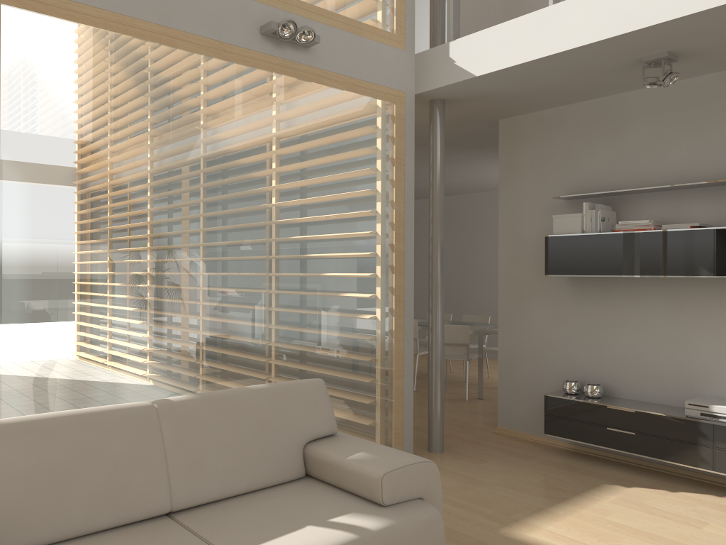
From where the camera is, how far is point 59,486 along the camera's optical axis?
2214mm

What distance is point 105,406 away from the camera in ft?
8.05

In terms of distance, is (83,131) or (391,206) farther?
(391,206)

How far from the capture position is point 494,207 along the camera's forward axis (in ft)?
33.2

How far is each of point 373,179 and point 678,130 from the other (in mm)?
2125

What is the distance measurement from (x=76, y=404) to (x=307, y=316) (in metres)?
1.46

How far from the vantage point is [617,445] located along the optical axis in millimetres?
4331

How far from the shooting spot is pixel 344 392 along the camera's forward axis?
13.9ft

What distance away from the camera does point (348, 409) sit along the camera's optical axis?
427 centimetres

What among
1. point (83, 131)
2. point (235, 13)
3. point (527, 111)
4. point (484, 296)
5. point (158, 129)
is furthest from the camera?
point (484, 296)

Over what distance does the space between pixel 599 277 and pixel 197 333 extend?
2.99m

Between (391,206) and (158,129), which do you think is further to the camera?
(391,206)

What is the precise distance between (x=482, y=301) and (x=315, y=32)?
710cm

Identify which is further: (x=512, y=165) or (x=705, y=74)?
(x=512, y=165)

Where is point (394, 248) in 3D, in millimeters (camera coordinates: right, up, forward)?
(228, 177, 4553)

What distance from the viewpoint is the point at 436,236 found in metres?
4.79

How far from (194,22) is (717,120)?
3.36m

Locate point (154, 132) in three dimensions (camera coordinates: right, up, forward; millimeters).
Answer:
(-1115, 750, 3369)

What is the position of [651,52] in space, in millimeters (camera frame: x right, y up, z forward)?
(1738, 1320, 3782)

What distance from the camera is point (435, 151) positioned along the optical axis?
479cm

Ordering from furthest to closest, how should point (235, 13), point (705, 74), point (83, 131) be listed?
1. point (705, 74)
2. point (235, 13)
3. point (83, 131)

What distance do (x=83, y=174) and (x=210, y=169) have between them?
0.70 metres

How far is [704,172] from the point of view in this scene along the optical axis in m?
4.20
